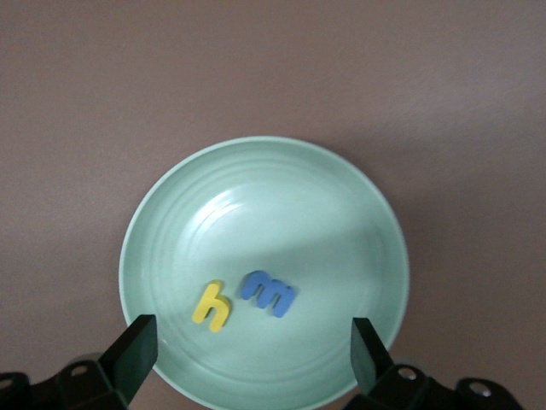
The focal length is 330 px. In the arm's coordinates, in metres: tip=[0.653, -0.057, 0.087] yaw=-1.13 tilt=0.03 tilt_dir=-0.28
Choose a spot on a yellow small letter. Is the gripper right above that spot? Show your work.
Yellow small letter: pixel (211, 301)
Spot straight below the gripper: (259, 286)
Offset right in the image ~ -0.036 m
Offset up in the image ~ -0.011 m
Image right, in the arm's axes = (cos(yaw), sin(yaw)) = (cos(-1.13), sin(-1.13)) = (0.427, -0.904)
Image up, in the arm's axes = (-sin(yaw), cos(yaw)) = (0.904, 0.427)
Move = offset right * image right + offset up * image up = -0.036 * (0.427, -0.904) + (-0.011) * (0.904, 0.427) = (-0.025, 0.028) m
Goal = tip + move = (0.653, -0.057) + (-0.025, 0.028) = (0.628, -0.029) m
Distance to move = sqrt((-0.025)**2 + 0.028**2) = 0.038 m
Lined up (within 0.02 m)? 0.038 >= 0.02, so no
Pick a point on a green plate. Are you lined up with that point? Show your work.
Green plate: pixel (275, 205)
Spot straight below the gripper: (259, 286)
Offset right in the image ~ 0.013 m
Offset up in the image ~ 0.059 m
Image right, in the arm's axes = (cos(yaw), sin(yaw)) = (cos(-1.13), sin(-1.13)) = (0.427, -0.904)
Image up, in the arm's axes = (-sin(yaw), cos(yaw)) = (0.904, 0.427)
Move = offset right * image right + offset up * image up = 0.013 * (0.427, -0.904) + 0.059 * (0.904, 0.427) = (0.059, 0.013) m
Goal = tip + move = (0.653, -0.057) + (0.059, 0.013) = (0.712, -0.044) m
Distance to move = sqrt(0.059**2 + 0.013**2) = 0.060 m
Lined up (within 0.02 m)? 0.060 >= 0.02, so no
